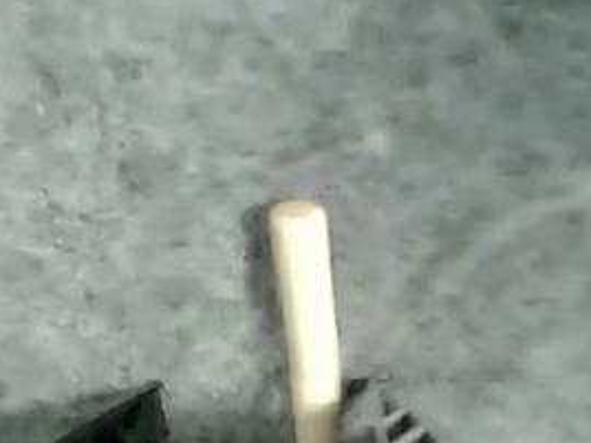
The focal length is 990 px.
Distance between the surface at (x=177, y=102) and the surface at (x=384, y=371) please
Report lengths in mm. No need to be exact. Leave out the unit. -> 40
At what distance from the camera does the surface at (x=9, y=353) appear, in mm? No need to be exact. Leave out the unit. -> 110
Please tell me the depth of the surface at (x=199, y=373) as seen from the camera. Report lengths in mm. No need to be exact. Leave out the unit. -> 113
Tell me the distance from the camera to the surface at (x=444, y=318). Report lengths in mm. No need to be exact. Leave out the unit. -> 113
Is the surface at (x=384, y=371) at less than 90 mm from the camera? Yes or no? -> No
From this vantage point, how far off is the surface at (x=413, y=60), in mm? No need to be exact. Leave out the unit. -> 100
